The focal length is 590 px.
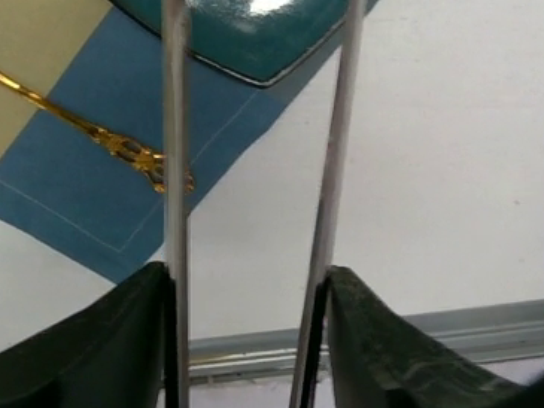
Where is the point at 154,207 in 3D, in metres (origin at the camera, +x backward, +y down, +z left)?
(-0.369, 0.002, 0.074)

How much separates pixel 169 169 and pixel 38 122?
0.078 m

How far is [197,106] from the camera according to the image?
340 millimetres

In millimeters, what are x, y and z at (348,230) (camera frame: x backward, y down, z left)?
(-403, 18, -52)

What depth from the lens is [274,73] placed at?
32.3cm

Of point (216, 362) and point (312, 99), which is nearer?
point (312, 99)

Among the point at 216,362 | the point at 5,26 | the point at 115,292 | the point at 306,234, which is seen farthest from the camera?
the point at 216,362

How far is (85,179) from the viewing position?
1.150 feet

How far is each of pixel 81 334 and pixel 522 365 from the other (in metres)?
0.478

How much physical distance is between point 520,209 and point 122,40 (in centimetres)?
29.4

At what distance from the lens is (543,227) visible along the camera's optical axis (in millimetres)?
432

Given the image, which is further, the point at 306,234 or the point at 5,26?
the point at 306,234

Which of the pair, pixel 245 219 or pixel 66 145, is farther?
pixel 245 219

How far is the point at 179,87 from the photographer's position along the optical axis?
326 mm

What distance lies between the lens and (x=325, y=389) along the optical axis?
0.466 meters

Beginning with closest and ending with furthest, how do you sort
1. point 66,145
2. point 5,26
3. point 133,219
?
point 5,26 < point 66,145 < point 133,219

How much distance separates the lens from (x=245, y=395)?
1.498ft

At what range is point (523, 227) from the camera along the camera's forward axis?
1.408 ft

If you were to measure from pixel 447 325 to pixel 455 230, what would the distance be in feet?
0.289

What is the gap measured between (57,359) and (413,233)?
35.4 cm

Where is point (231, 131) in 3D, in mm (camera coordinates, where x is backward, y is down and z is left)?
(-353, -43, 24)

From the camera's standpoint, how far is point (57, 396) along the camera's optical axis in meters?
0.074

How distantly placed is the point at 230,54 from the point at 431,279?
0.232 m
